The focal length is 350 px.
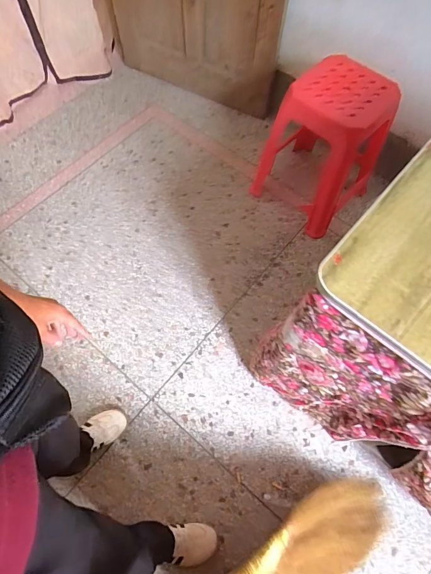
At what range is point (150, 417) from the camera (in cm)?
110.1

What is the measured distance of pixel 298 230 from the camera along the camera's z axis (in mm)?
1422

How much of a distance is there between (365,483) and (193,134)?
1.536 meters

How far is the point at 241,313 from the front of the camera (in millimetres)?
1255

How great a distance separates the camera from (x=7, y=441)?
0.262 meters

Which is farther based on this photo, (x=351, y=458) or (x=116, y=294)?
(x=116, y=294)

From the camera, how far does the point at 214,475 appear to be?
3.387ft

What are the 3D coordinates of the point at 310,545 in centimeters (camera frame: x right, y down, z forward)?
(22.1, 60.5, 82.1)

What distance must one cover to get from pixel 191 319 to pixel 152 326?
136 millimetres

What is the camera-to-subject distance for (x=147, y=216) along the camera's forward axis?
143.6 cm

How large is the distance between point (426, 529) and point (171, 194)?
4.661ft

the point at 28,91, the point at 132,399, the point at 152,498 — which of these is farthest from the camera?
the point at 28,91

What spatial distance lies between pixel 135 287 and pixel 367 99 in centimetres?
97.8

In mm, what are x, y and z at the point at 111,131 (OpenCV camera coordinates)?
(-492, -733, 1660)

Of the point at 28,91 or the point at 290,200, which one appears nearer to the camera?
the point at 290,200

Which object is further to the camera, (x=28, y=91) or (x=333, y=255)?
(x=28, y=91)

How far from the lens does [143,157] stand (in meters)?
1.586

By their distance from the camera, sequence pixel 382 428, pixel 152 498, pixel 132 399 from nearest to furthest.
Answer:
pixel 382 428 < pixel 152 498 < pixel 132 399

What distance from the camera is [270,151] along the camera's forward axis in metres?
1.378

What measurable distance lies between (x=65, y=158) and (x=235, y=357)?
3.802 feet

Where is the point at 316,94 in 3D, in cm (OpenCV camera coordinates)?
(31.6, -60.2, 110.0)

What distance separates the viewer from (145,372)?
1156mm

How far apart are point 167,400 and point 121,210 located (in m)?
0.785
